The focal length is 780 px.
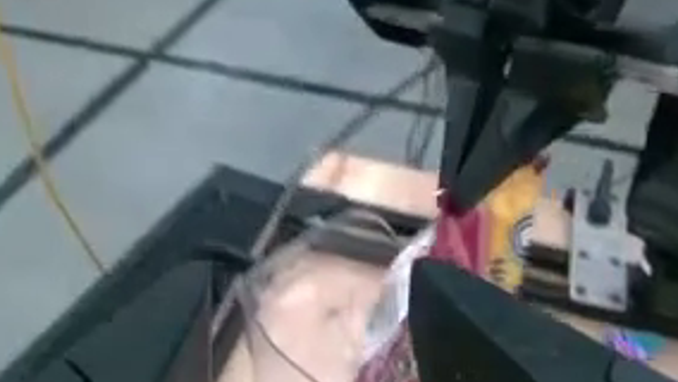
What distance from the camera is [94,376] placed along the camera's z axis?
70 mm

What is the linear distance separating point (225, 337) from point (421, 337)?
0.636 meters

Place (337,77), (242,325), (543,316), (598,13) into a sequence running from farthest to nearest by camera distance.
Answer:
(337,77)
(242,325)
(598,13)
(543,316)

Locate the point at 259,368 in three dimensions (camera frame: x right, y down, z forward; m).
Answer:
(-0.074, 0.160, 0.702)

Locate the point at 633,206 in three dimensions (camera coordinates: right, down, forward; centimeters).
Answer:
(26.2, 1.3, 74.1)

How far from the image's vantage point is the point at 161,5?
3.360 m

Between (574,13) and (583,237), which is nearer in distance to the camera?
(574,13)

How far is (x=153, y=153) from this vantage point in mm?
2455

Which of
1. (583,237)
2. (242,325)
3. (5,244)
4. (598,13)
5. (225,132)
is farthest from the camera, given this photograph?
(225,132)

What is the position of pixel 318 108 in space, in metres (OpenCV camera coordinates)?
(-0.079, -0.291, 2.728)

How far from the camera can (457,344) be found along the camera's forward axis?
92 millimetres

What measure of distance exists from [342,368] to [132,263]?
22.32 inches

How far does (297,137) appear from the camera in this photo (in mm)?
2578

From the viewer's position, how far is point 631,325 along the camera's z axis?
30.34 inches

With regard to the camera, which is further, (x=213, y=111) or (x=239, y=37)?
(x=239, y=37)

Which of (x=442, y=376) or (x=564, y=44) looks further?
(x=564, y=44)

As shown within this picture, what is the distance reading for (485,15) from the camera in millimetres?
336

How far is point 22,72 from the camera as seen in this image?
283.2 centimetres

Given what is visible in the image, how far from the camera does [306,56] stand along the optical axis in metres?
3.033

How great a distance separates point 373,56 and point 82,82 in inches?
44.45

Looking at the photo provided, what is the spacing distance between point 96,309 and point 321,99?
5.852ft

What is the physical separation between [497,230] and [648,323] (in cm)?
48.1

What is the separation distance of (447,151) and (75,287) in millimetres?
1784
